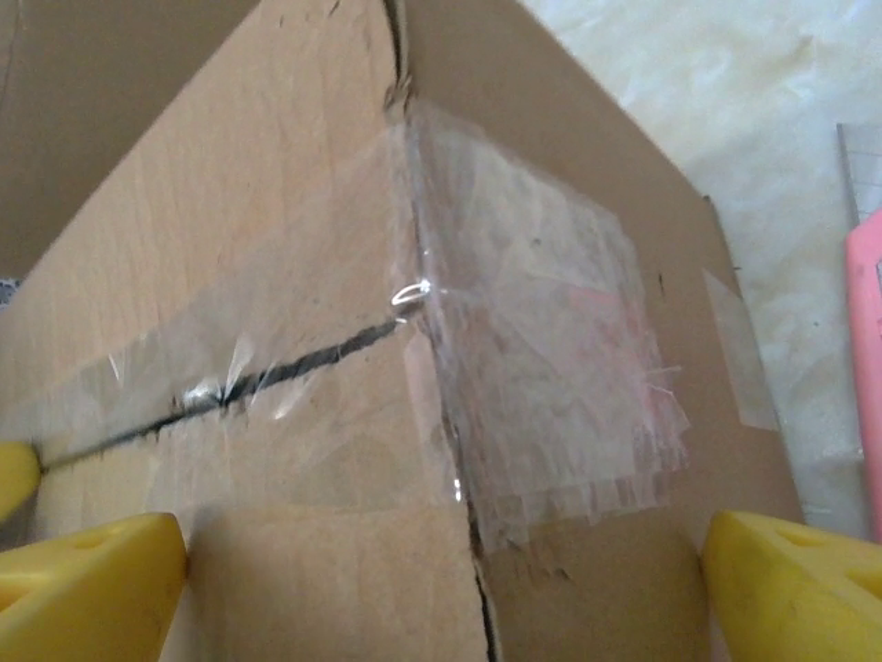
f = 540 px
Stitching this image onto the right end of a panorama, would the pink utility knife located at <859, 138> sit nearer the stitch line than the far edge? No.
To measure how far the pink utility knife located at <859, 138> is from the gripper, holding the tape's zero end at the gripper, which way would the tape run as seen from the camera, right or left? Right.
